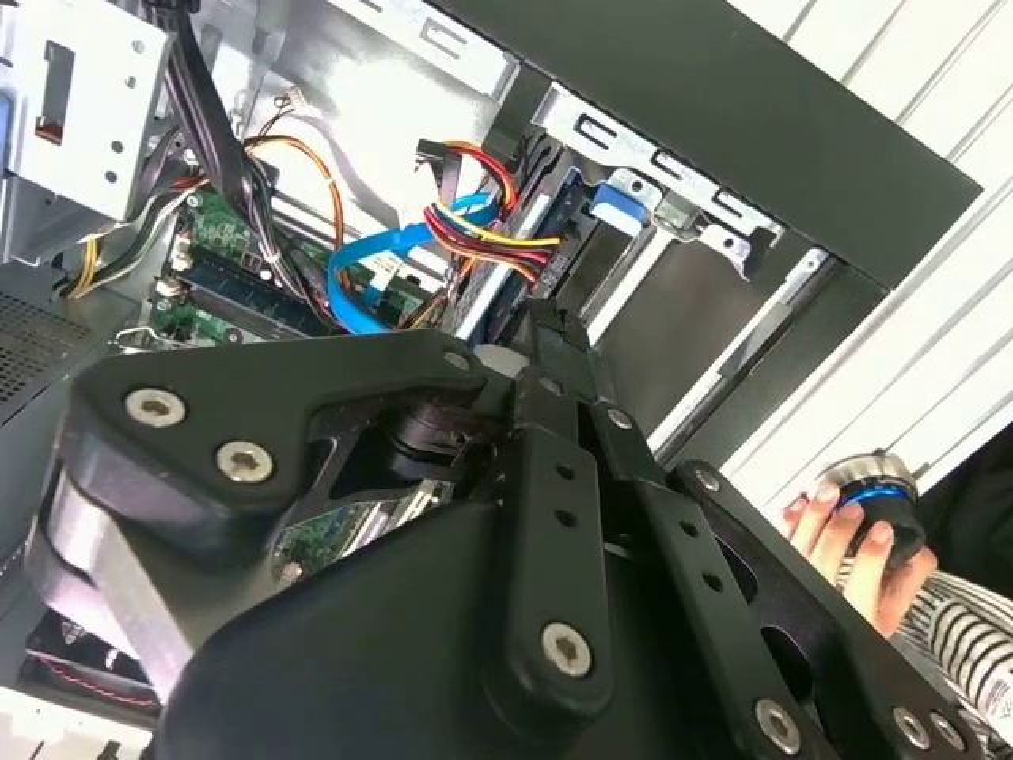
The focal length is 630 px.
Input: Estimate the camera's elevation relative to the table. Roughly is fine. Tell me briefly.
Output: The camera is 354 mm above the table.
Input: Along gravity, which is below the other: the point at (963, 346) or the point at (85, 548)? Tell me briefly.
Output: Of the point at (963, 346) and the point at (85, 548), the point at (963, 346) is lower.
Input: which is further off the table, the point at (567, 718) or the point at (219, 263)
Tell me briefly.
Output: Of the point at (567, 718) and the point at (219, 263), the point at (567, 718) is higher.
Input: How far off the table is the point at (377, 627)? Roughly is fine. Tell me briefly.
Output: Relative to the table, the height of the point at (377, 627) is 313 mm.
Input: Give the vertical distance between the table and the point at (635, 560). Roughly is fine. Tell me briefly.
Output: Measured up from the table, the point at (635, 560) is at 288 mm.
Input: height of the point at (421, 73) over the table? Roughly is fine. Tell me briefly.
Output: Measured up from the table, the point at (421, 73) is at 0 mm.
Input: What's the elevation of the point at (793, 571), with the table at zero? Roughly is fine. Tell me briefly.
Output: Measured up from the table, the point at (793, 571) is at 284 mm.
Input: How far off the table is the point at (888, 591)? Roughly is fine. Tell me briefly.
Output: Measured up from the table, the point at (888, 591) is at 46 mm.
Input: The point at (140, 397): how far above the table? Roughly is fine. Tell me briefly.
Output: The point at (140, 397) is 296 mm above the table.
